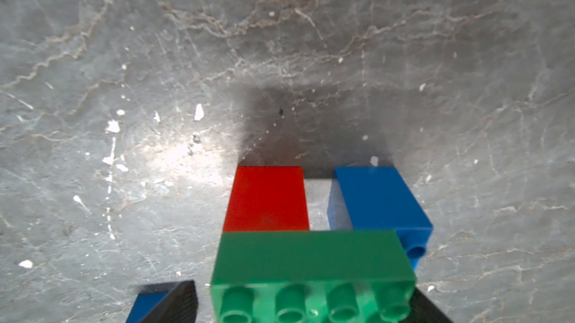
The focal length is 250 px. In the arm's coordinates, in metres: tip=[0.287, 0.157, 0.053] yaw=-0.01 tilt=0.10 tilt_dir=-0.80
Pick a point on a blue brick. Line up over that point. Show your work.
Blue brick: at (380, 199)
Spot straight below the gripper: (302, 293)
Error right in the image ≈ 0.036 m
Error up in the image ≈ 0.023 m
Image right, in the arm's axes = (cos(yaw), sin(yaw)) = (cos(-0.01), sin(-0.01)) = (1.000, -0.010)
Image up, in the arm's axes = (-sin(yaw), cos(yaw)) = (0.010, 1.000)
Move = error right × image right + error up × image up = 0.036 × (1.000, -0.010) + 0.023 × (0.010, 1.000) = (0.036, 0.023) m
Goal = tip + move = (0.287, 0.157) + (0.036, 0.023) = (0.323, 0.180) m
Distance to move = √(0.036² + 0.023²) = 0.043 m
Lined up already (within 0.02 m)? 0.043 ≥ 0.02, so no
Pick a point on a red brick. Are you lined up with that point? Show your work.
Red brick: at (266, 199)
Spot straight below the gripper: (302, 293)
Error right in the image ≈ -0.013 m
Error up in the image ≈ 0.024 m
Image right, in the arm's axes = (cos(yaw), sin(yaw)) = (cos(-0.01), sin(-0.01)) = (1.000, -0.010)
Image up, in the arm's axes = (-sin(yaw), cos(yaw)) = (0.010, 1.000)
Move = error right × image right + error up × image up = -0.013 × (1.000, -0.010) + 0.024 × (0.010, 1.000) = (-0.013, 0.024) m
Goal = tip + move = (0.287, 0.157) + (-0.013, 0.024) = (0.274, 0.181) m
Distance to move = √((-0.013)² + 0.024²) = 0.027 m
Lined up (within 0.02 m)? 0.027 ≥ 0.02, so no
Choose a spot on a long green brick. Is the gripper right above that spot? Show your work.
Long green brick: at (314, 276)
Spot straight below the gripper: (302, 293)
Error right in the image ≈ 0.003 m
Error up in the image ≈ 0.025 m
Image right, in the arm's axes = (cos(yaw), sin(yaw)) = (cos(-0.01), sin(-0.01)) = (1.000, -0.010)
Image up, in the arm's axes = (-sin(yaw), cos(yaw)) = (0.010, 1.000)
Move = error right × image right + error up × image up = 0.003 × (1.000, -0.010) + 0.025 × (0.010, 1.000) = (0.003, 0.025) m
Goal = tip + move = (0.287, 0.157) + (0.003, 0.025) = (0.290, 0.182) m
Distance to move = √(0.003² + 0.025²) = 0.025 m
Lined up (within 0.02 m)? 0.025 ≥ 0.02, so no
